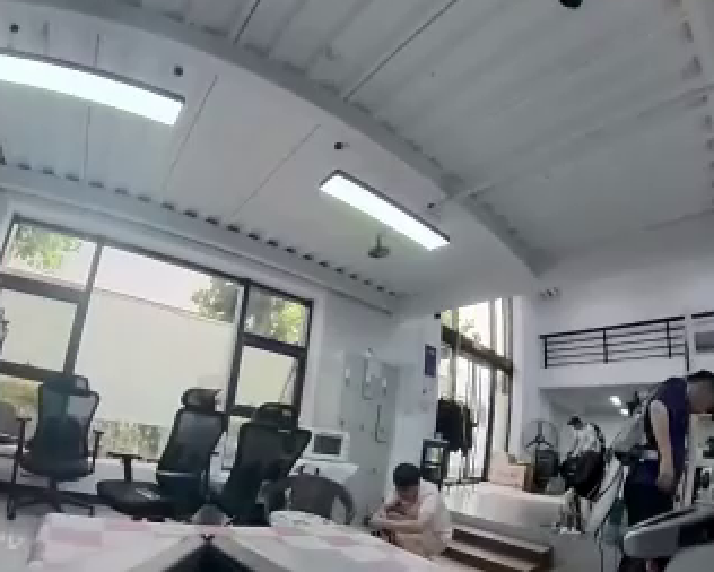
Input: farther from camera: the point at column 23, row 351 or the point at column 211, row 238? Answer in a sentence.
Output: Comparing the point at column 23, row 351 with the point at column 211, row 238, the object at greater depth is the point at column 211, row 238.
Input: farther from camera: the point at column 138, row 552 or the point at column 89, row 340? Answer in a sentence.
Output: Comparing the point at column 138, row 552 with the point at column 89, row 340, the object at greater depth is the point at column 89, row 340.
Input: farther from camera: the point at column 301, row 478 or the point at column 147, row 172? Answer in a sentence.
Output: Comparing the point at column 301, row 478 with the point at column 147, row 172, the object at greater depth is the point at column 147, row 172.
